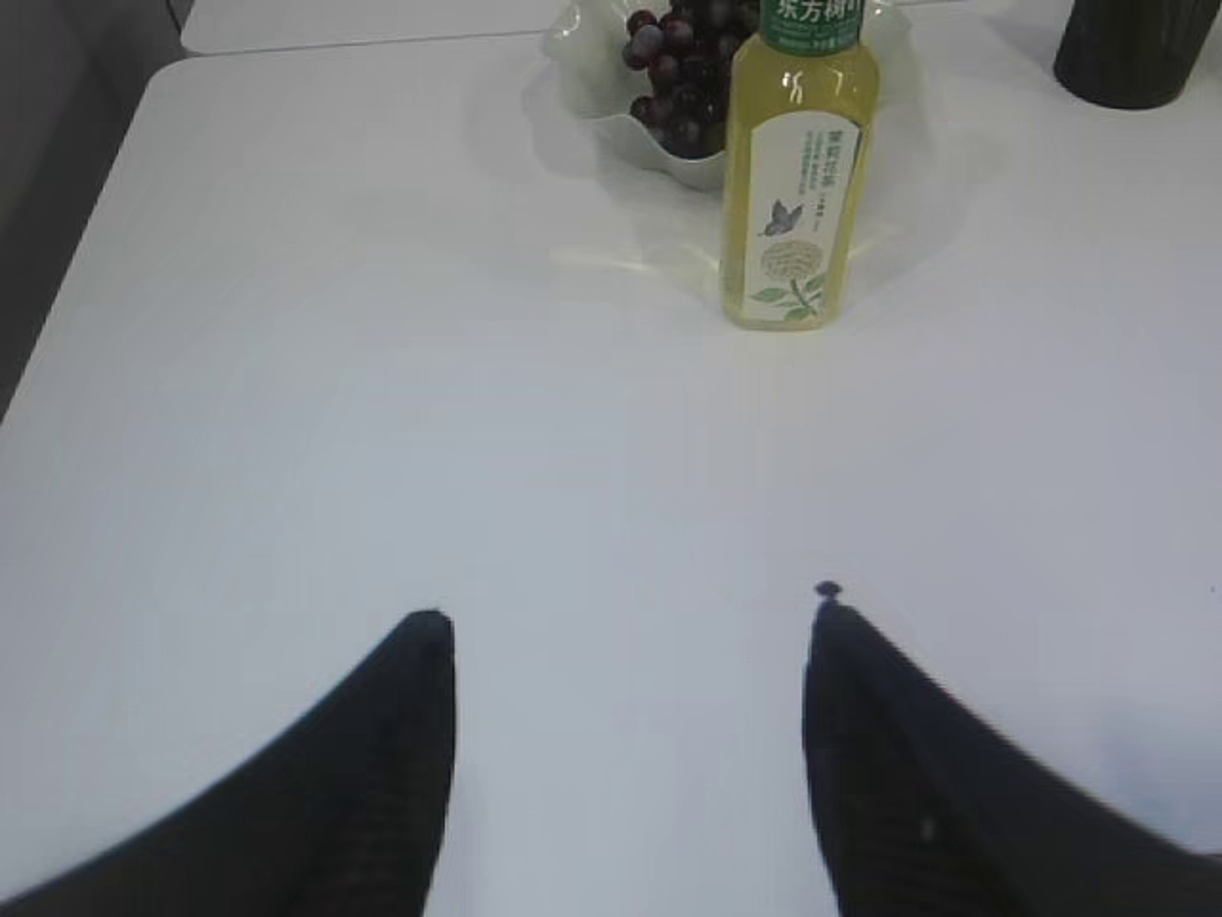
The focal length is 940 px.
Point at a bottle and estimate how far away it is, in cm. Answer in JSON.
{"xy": [800, 161], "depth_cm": 40.3}
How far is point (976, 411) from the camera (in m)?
0.45
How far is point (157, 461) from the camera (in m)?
0.45
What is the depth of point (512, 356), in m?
0.48
